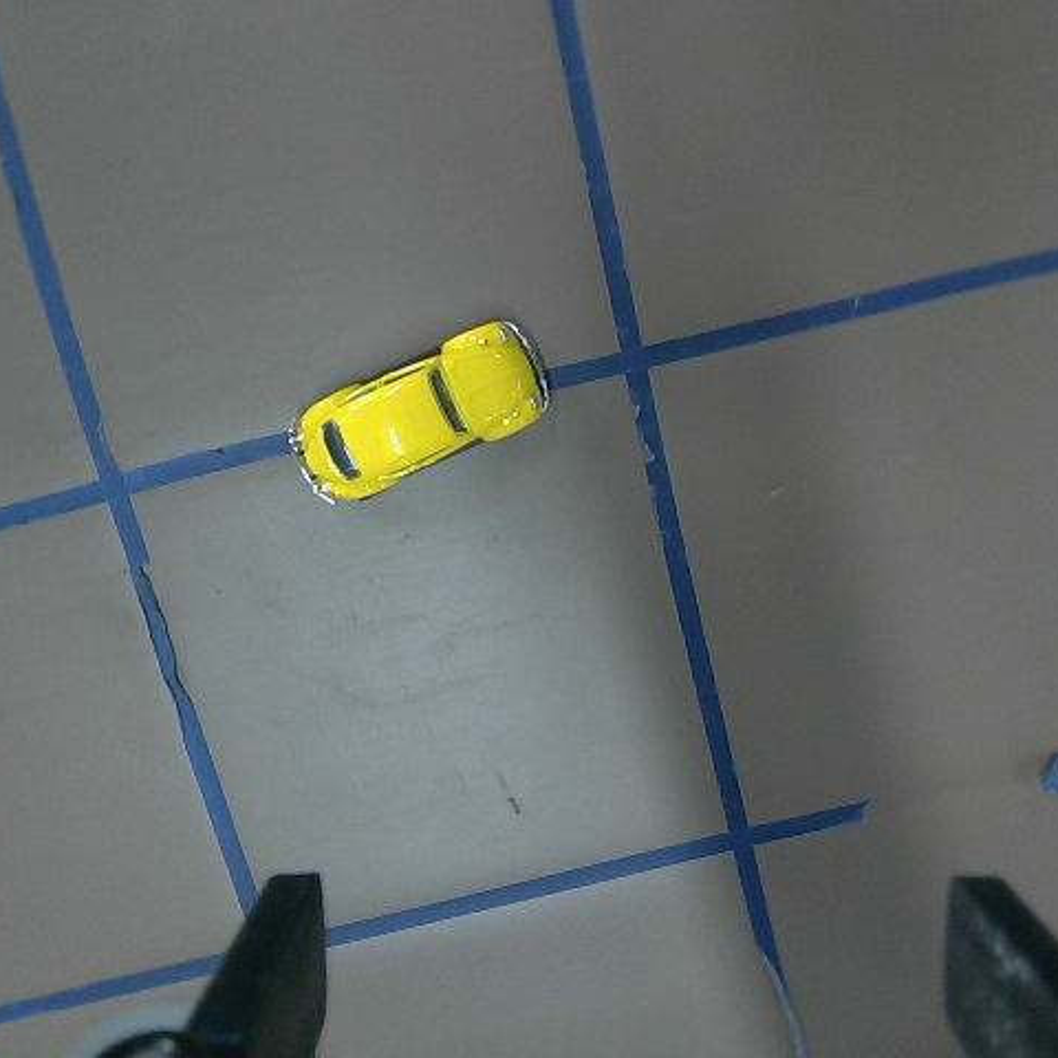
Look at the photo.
Operator: Please check if the yellow beetle car's width goes beyond 8 cm.
Robot: No
Operator: What's the physical length of the yellow beetle car?
Robot: It comes to about 10.8 cm.
Operator: What's the depth of the yellow beetle car in this frame?
Robot: The yellow beetle car sits about 40.7 cm away.
